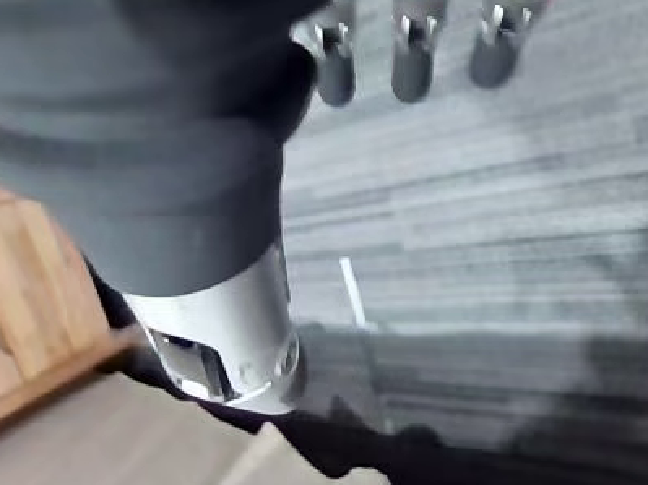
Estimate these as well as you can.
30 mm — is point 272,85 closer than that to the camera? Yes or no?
No.
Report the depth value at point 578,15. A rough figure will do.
465 mm.
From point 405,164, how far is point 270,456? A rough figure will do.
436 mm.
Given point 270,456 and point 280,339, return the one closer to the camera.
Point 280,339.
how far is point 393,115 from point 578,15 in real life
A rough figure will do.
230 mm.
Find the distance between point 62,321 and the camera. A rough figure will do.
1067 mm.
